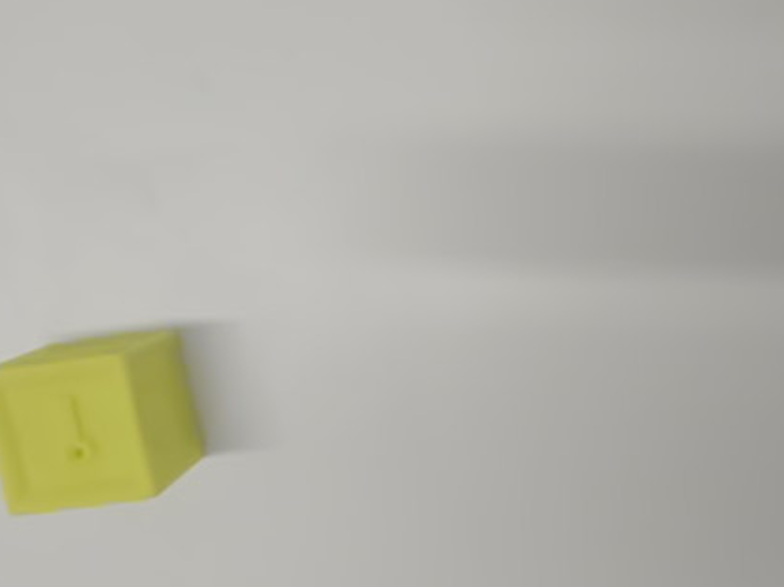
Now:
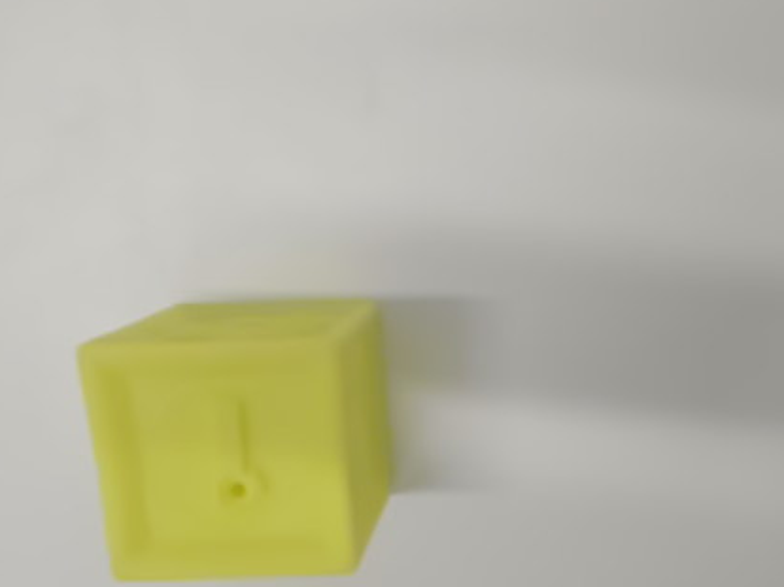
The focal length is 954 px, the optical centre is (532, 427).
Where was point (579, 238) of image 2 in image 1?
[301, 275]
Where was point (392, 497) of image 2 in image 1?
[206, 456]
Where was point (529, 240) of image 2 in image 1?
[270, 279]
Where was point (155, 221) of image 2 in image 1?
[27, 292]
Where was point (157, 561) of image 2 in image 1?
[35, 501]
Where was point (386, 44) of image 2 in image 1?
[158, 166]
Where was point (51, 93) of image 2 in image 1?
out of view
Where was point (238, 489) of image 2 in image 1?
[79, 453]
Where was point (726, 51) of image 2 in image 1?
[373, 149]
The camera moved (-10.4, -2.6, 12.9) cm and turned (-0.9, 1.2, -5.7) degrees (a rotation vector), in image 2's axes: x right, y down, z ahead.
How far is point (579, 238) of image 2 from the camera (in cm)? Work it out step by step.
In image 1: (301, 275)
Lens distortion: small
Without the rotation = (301, 275) rotated by (0.9, -1.2, 5.7) degrees = (296, 235)
Parallax in x = 296 − 579 = -283 px
Pixels from centre = 296 − 532 = -236 px
Depth = (focal length × move right − pixels from centre × move ahead) ÷ parallax = (954 × (-10.4) − (-236) × 12.9) ÷ (-283) = (-9921.6 − (-3044.4)) ÷ (-283) = -6877.2 ÷ (-283) = 24.3 cm
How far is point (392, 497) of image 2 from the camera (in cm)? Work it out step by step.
In image 1: (206, 456)
Lens distortion: small
Without the rotation = (206, 456) rotated by (0.9, -1.2, 5.7) degrees = (183, 407)
Parallax in x = 183 − 392 = -209 px
Pixels from centre = 183 − 532 = -349 px
Depth = (focal length × move right − pixels from centre × move ahead) ÷ parallax = (954 × (-10.4) − (-349) × 12.9) ÷ (-209) = (-9921.6 − (-4502.1)) ÷ (-209) = -5419.5 ÷ (-209) = 25.9 cm
